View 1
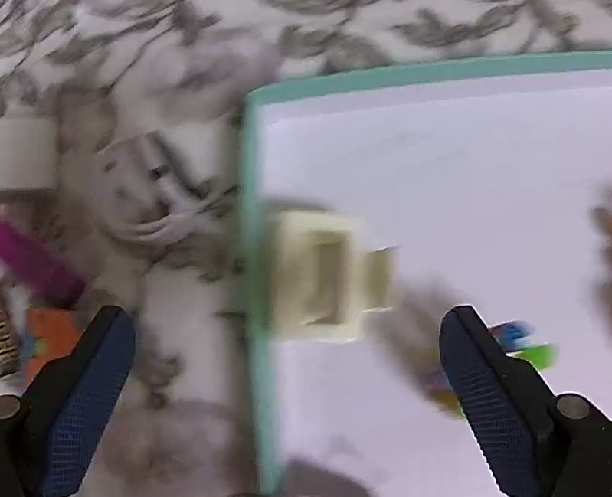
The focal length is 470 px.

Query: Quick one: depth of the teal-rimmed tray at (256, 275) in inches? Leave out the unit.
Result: 7.2
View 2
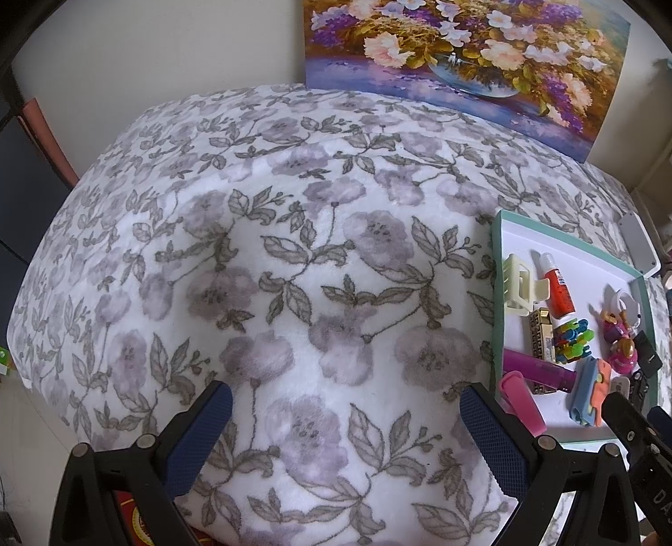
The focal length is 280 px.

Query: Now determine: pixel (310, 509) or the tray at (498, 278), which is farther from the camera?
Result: tray at (498, 278)
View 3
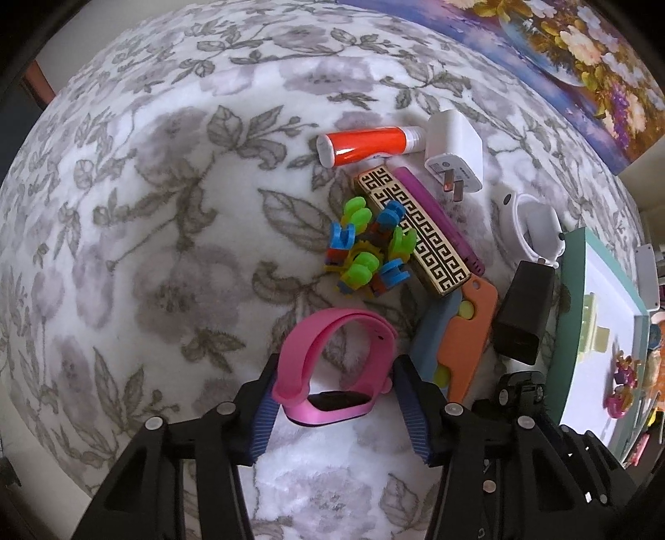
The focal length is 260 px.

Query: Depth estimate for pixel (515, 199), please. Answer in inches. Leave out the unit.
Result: 5.4
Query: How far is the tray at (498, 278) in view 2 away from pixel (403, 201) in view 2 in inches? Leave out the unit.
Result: 5.2
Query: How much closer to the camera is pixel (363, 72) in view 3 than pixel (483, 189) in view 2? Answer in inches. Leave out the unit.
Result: 5.5
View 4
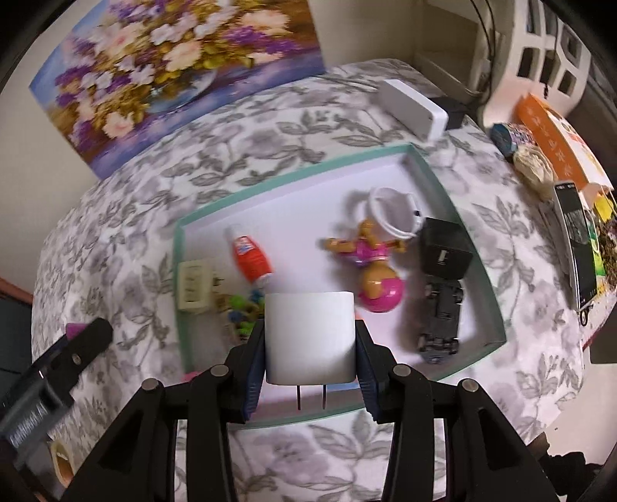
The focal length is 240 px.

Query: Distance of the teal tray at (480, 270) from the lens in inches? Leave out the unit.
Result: 6.8
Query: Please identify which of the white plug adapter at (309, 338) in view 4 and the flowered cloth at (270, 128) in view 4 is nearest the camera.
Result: white plug adapter
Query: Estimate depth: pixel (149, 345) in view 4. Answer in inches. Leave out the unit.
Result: 9.3
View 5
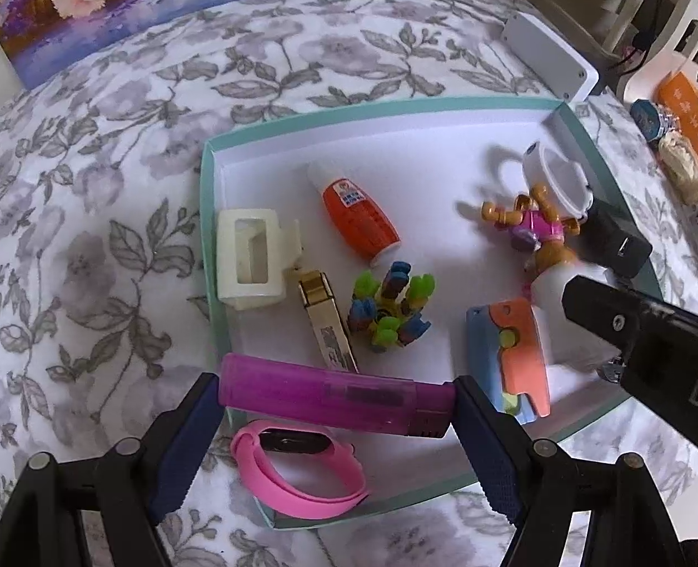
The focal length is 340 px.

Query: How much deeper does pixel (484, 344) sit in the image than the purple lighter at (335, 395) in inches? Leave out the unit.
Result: 2.5
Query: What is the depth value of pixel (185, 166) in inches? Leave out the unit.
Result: 8.6
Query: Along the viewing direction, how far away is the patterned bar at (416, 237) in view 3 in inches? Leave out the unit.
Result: 3.9
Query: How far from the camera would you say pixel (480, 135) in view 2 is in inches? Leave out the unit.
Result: 14.3
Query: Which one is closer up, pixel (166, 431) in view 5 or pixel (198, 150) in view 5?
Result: pixel (166, 431) in view 5
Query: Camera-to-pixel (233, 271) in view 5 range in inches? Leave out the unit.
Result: 6.5
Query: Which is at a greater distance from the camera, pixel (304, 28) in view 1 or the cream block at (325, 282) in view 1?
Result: pixel (304, 28) in view 1
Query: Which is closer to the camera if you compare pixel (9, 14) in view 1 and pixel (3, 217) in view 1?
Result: pixel (3, 217) in view 1
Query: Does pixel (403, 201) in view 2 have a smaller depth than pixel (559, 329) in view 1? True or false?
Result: false
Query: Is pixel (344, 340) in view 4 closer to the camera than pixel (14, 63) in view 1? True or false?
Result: true
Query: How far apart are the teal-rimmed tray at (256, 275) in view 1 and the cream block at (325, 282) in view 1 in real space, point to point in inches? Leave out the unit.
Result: 1.1
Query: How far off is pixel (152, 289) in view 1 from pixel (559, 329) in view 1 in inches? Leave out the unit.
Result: 7.4
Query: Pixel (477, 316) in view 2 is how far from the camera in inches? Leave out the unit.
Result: 8.9
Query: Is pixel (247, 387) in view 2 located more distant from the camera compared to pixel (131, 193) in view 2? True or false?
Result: false
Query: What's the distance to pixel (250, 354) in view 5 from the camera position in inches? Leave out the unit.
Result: 7.1
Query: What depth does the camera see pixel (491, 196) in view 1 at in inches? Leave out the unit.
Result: 8.1
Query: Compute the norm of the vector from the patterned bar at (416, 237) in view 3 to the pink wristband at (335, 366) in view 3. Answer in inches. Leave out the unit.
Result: 2.9
